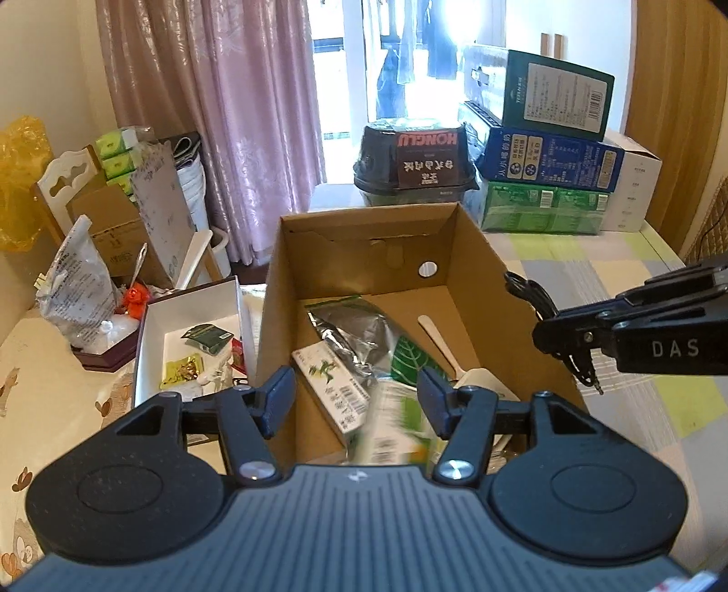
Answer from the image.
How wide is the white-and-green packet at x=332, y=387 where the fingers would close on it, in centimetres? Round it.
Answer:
Around 4 cm
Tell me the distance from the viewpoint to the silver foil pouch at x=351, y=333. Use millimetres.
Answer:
Around 353 mm
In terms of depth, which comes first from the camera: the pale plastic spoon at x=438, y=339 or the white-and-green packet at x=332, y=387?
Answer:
The white-and-green packet
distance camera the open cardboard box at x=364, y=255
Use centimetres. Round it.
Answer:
Around 41 cm
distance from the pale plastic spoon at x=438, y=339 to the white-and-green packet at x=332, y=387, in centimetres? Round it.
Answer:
Around 15 cm
